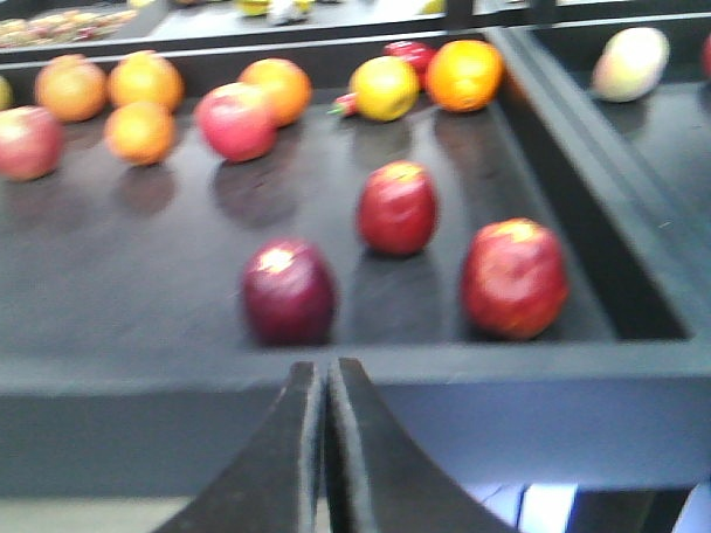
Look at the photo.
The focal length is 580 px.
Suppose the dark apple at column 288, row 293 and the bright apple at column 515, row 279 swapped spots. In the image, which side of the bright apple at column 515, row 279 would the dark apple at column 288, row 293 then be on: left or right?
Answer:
right
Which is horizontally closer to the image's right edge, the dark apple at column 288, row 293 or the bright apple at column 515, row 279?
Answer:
the bright apple
